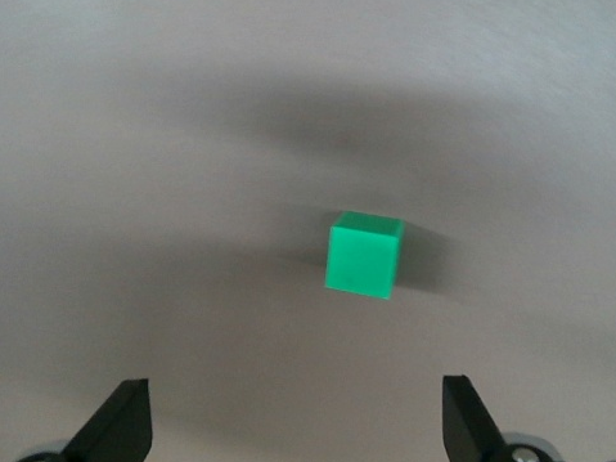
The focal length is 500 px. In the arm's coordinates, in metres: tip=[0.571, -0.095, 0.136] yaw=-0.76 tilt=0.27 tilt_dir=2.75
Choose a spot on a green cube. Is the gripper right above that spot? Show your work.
Green cube: pixel (365, 241)
Where the gripper would land: (357, 275)
Error right in the picture ≈ 0.004 m
Error up in the picture ≈ 0.019 m
Picture right, in the arm's axes = (cos(yaw), sin(yaw)) = (cos(-0.76), sin(-0.76)) = (0.725, -0.689)
Picture up, in the arm's axes = (-sin(yaw), cos(yaw)) = (0.689, 0.725)
Move = error right × picture right + error up × picture up = 0.004 × (0.725, -0.689) + 0.019 × (0.689, 0.725) = (0.016, 0.011) m
Goal = tip + move = (0.571, -0.095) + (0.016, 0.011) = (0.587, -0.084) m
Length of the move = √(0.016² + 0.011²) = 0.019 m
Lined up (within 0.02 m)? 0.019 < 0.02, so yes
